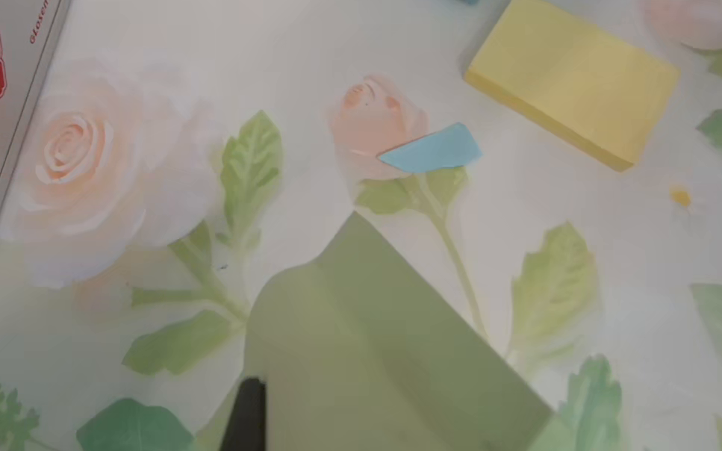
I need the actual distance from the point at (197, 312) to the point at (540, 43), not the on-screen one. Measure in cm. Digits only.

19.8

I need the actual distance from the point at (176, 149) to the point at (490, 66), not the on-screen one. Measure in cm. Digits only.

15.6

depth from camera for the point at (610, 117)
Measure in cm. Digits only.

24.3

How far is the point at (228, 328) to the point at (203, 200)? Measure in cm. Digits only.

5.5

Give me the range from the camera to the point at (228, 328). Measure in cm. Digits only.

21.9

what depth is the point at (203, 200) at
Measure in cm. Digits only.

23.1

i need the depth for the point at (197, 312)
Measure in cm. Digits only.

22.1

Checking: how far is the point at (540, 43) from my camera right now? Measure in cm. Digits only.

24.8

